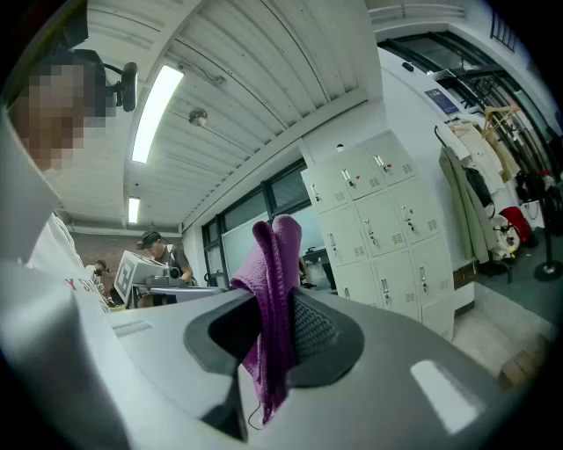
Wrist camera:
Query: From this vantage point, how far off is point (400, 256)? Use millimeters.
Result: 740 mm
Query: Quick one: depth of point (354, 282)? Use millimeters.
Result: 896 mm
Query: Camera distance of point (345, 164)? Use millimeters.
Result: 1009 mm
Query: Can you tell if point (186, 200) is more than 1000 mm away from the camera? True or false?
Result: true
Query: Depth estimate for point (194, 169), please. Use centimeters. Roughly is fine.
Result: 206 cm
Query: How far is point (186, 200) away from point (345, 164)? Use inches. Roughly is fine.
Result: 134 in
